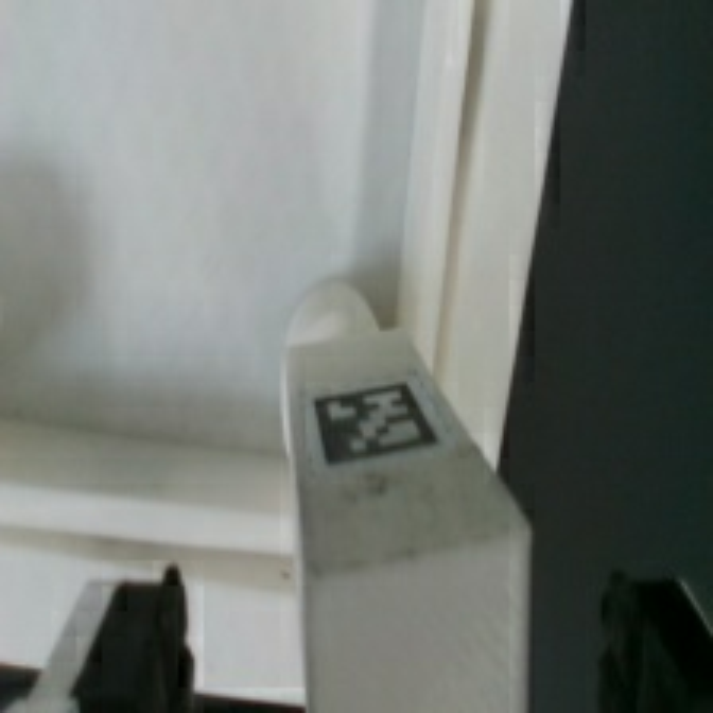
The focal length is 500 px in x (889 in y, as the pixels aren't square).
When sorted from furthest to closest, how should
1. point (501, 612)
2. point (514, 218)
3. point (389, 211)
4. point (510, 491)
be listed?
point (510, 491)
point (389, 211)
point (514, 218)
point (501, 612)

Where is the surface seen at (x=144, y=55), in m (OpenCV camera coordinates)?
(-0.062, -0.047, 0.144)

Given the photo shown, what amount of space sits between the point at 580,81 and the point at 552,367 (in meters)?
0.06

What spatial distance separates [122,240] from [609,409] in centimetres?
17.1

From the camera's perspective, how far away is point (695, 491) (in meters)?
0.20

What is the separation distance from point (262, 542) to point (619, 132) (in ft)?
0.46

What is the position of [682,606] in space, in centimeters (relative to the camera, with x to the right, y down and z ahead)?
(4.9, 2.2, 7.6)

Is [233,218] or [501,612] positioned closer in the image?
[501,612]

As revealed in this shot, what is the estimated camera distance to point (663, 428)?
0.19m

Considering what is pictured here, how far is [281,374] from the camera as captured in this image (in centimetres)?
16.3

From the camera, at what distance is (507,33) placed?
5.20 inches

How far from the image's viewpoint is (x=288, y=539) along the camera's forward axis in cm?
14.2

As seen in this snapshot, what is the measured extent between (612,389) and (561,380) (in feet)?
0.07

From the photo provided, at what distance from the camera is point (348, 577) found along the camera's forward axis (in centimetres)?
6.7

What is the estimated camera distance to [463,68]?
0.442ft

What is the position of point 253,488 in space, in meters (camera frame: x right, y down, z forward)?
(-0.032, 0.023, 0.149)

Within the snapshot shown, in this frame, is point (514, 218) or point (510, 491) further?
point (510, 491)

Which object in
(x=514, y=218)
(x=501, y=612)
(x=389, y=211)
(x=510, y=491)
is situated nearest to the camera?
(x=501, y=612)

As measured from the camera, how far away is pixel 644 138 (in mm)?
174

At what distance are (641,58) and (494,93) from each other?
7.0cm

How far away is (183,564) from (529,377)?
0.396ft

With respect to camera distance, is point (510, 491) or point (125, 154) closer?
point (125, 154)

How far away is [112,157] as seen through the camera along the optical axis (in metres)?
0.15
